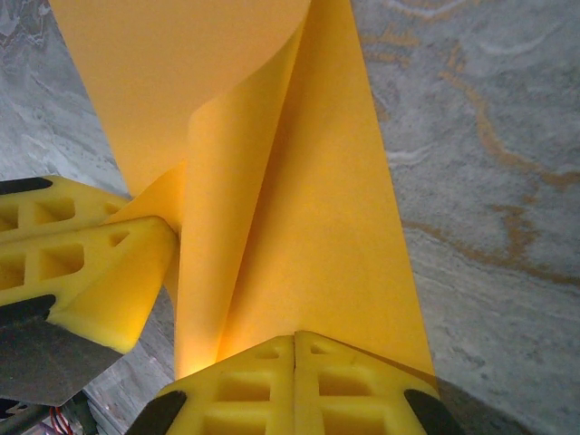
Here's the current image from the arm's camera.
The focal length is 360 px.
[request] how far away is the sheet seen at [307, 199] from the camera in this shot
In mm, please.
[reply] 74 mm
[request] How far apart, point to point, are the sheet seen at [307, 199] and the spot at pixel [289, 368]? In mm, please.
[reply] 35 mm
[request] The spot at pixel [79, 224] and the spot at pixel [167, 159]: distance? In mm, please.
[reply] 31 mm
